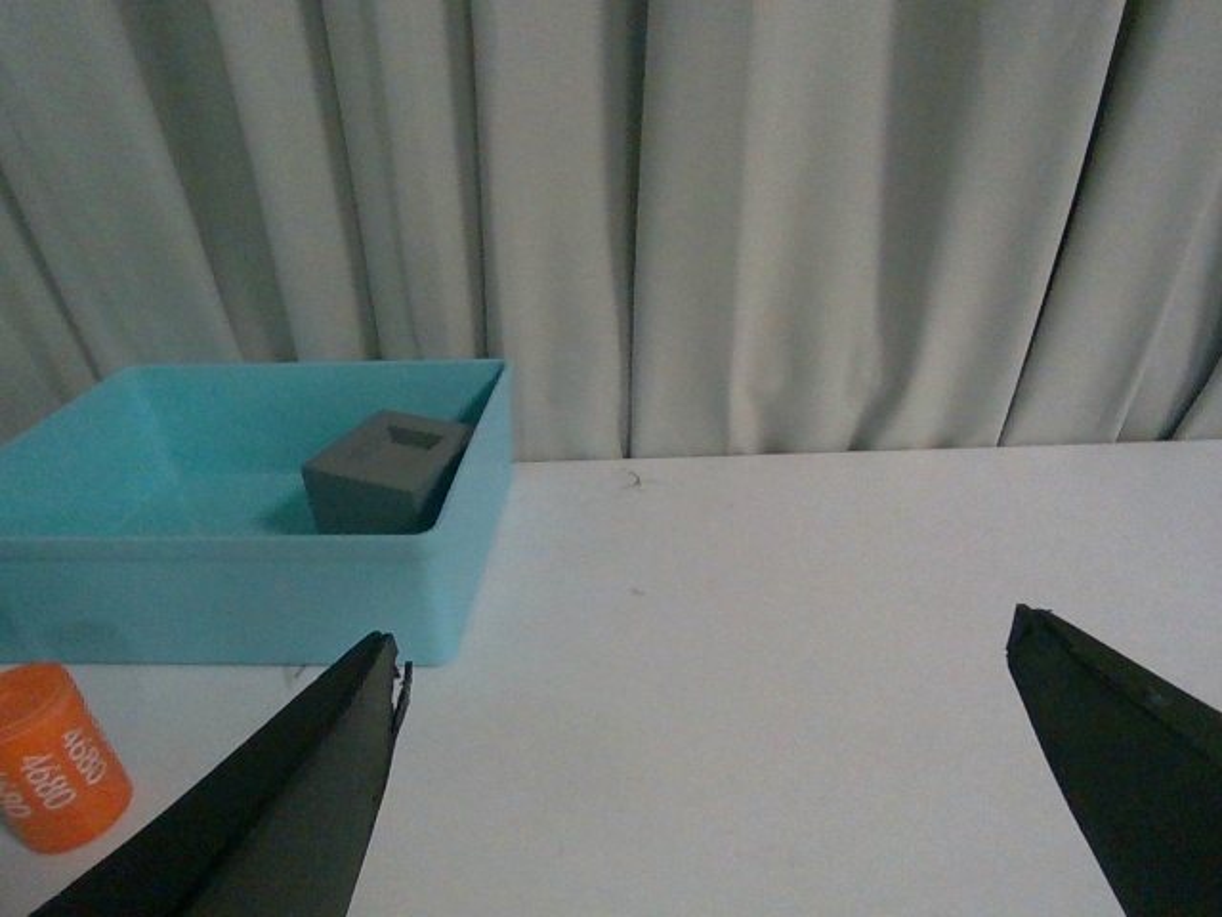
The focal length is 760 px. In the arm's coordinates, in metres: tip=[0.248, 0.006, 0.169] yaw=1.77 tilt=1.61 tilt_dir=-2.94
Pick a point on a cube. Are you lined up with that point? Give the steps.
Cube: at (379, 482)
Going straight down, the gripper lands: below the image
Gap right in the image ≈ -0.162 m
Gap up in the image ≈ 0.345 m
Image right, in the arm's axes = (cos(yaw), sin(yaw)) = (cos(1.77), sin(1.77)) = (-0.198, 0.980)
Image up, in the arm's axes = (-sin(yaw), cos(yaw)) = (-0.980, -0.198)
Move = gap right * image right + gap up * image up = -0.162 * (-0.198, 0.980) + 0.345 * (-0.980, -0.198) = (-0.306, -0.227) m
Target = tip + move = (0.248, 0.006) + (-0.306, -0.227) = (-0.058, -0.221) m
Length of the move = sqrt((-0.306)^2 + (-0.227)^2) = 0.381 m
Lined up (within 0.02 m)? 0.381 >= 0.02, so no
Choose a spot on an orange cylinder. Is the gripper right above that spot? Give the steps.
Orange cylinder: at (65, 788)
Going straight down, the gripper lands: below the image
Gap right in the image ≈ -0.271 m
Gap up in the image ≈ 0.163 m
Image right, in the arm's axes = (cos(yaw), sin(yaw)) = (cos(1.77), sin(1.77)) = (-0.198, 0.980)
Image up, in the arm's axes = (-sin(yaw), cos(yaw)) = (-0.980, -0.198)
Move = gap right * image right + gap up * image up = -0.271 * (-0.198, 0.980) + 0.163 * (-0.980, -0.198) = (-0.106, -0.298) m
Target = tip + move = (0.248, 0.006) + (-0.106, -0.298) = (0.142, -0.292) m
Length of the move = sqrt((-0.106)^2 + (-0.298)^2) = 0.316 m
Lined up (within 0.02 m)? 0.316 >= 0.02, so no
